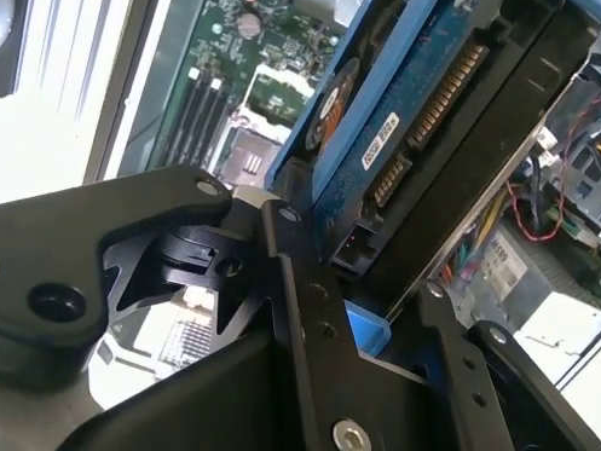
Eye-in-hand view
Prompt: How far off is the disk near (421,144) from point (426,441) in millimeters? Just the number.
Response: 60

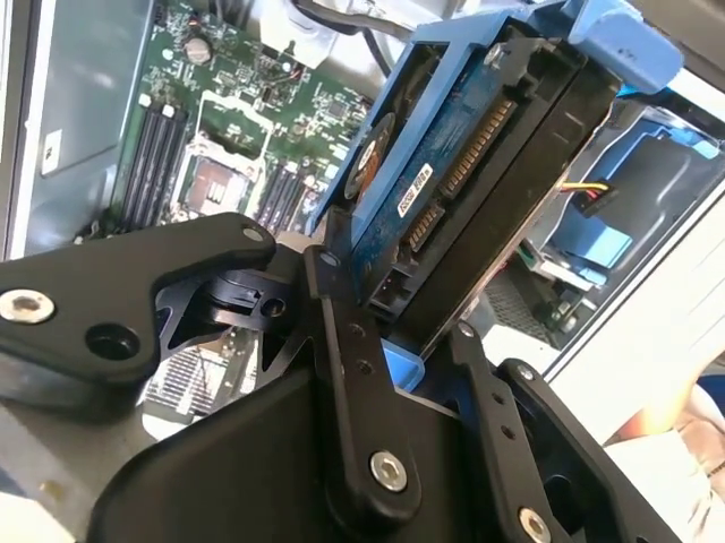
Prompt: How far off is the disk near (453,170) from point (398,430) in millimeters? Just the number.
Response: 60

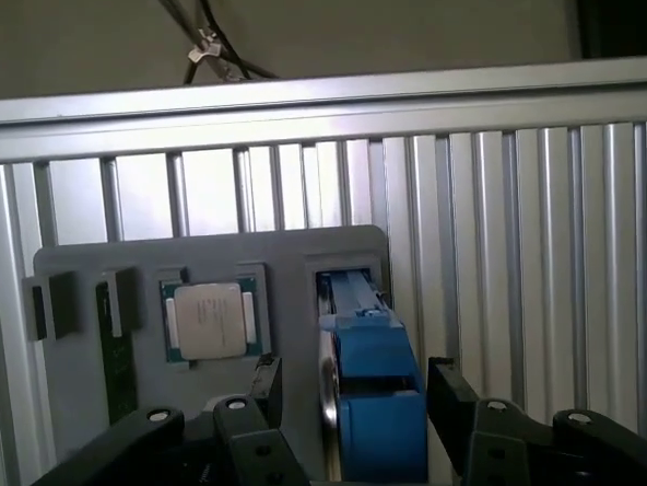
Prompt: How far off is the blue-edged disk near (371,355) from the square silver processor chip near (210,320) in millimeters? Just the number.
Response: 144

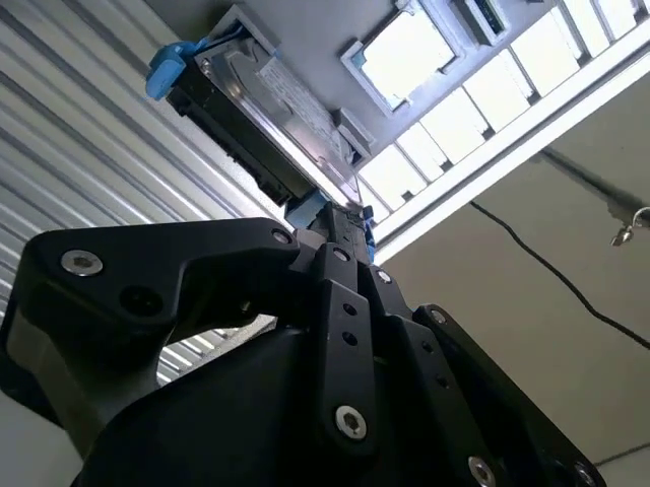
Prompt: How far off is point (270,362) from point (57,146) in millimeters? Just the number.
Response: 326

